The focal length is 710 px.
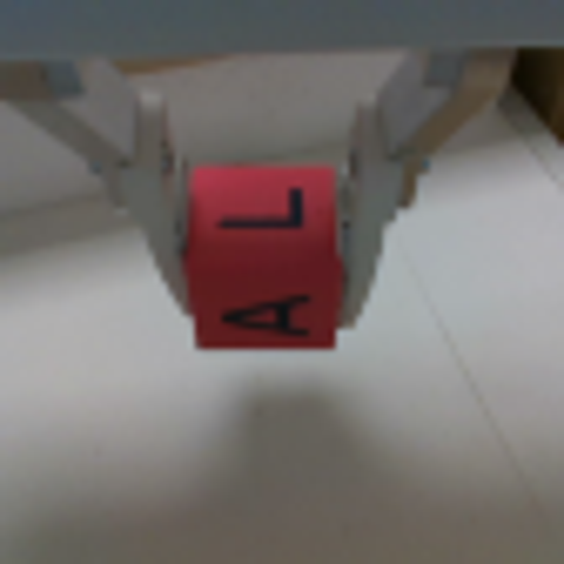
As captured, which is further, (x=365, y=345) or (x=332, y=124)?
(x=332, y=124)

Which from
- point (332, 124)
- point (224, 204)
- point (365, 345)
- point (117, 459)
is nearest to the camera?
point (224, 204)

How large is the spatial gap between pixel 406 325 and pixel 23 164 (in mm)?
158

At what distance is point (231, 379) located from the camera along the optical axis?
24.1 centimetres

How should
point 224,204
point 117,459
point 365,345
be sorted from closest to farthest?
point 224,204 < point 117,459 < point 365,345

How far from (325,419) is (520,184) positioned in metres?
0.135

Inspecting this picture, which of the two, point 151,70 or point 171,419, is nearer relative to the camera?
point 171,419

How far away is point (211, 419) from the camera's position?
23.2 cm

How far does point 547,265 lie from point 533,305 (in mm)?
21

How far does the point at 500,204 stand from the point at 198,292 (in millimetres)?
158

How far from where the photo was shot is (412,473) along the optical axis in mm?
220

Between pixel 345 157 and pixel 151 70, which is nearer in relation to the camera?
pixel 151 70

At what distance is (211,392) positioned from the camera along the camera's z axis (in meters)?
0.238

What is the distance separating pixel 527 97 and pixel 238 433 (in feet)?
0.687

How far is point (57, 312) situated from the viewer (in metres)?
0.261

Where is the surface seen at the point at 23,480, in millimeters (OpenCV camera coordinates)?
(-82, 61, 222)

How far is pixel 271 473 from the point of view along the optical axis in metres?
0.220

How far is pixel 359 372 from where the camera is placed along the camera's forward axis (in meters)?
0.242

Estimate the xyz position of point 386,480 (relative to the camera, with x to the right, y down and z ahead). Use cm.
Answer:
(3.0, 6.1, 21.8)

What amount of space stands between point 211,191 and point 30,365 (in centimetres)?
11.2

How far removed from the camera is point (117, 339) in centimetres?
25.3

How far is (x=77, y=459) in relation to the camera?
225mm

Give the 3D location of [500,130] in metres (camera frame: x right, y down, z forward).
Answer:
(0.093, -0.067, 0.314)
